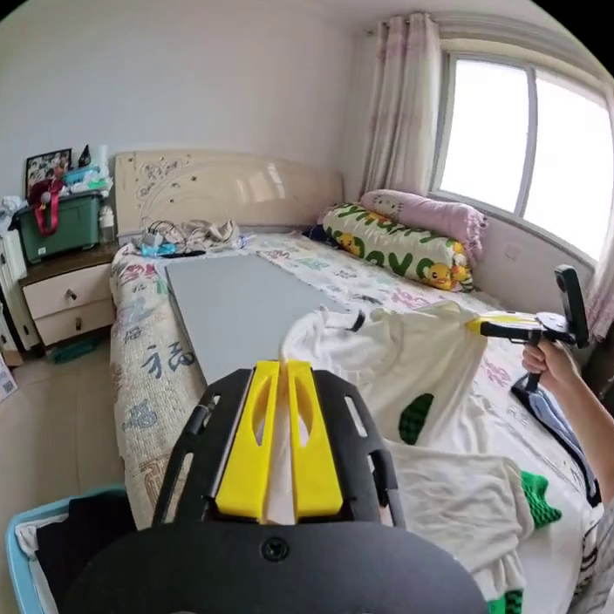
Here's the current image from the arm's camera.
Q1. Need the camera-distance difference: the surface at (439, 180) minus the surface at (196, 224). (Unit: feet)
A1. approx. 2.3 feet

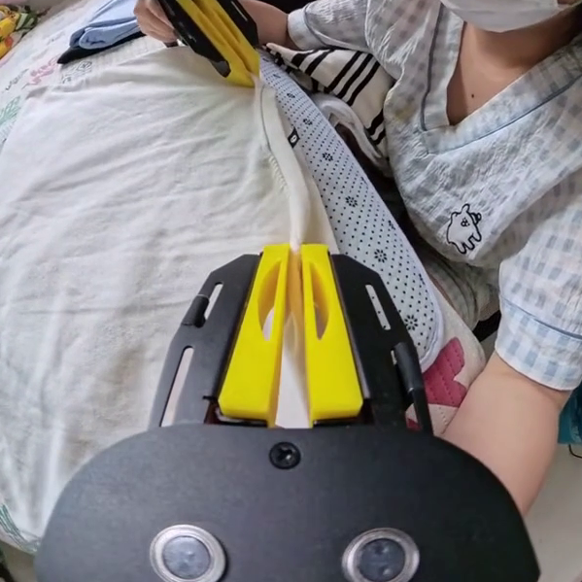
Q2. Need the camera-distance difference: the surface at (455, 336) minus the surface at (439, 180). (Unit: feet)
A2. approx. -0.5 feet

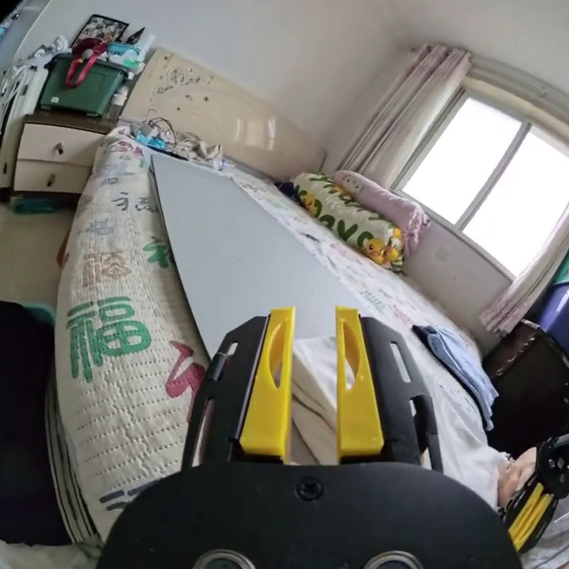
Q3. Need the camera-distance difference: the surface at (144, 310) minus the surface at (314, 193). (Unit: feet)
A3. approx. -7.6 feet

